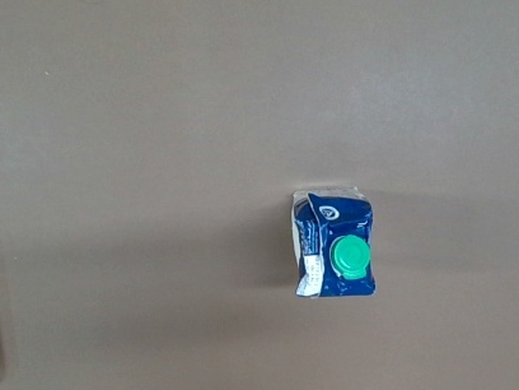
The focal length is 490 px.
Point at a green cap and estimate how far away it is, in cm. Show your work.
Pixel: (347, 251)
Endpoints: (350, 235), (350, 279)
Span in pixels = 279 − 235 = 44 px
Actual span ≈ 3.6 cm
Distance from the camera = focal length × actual span / span in pixels = 490 × 3.6 / 44 = 40.1 cm
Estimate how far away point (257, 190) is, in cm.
58.1
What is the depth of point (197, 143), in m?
0.571
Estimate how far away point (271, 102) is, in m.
0.559
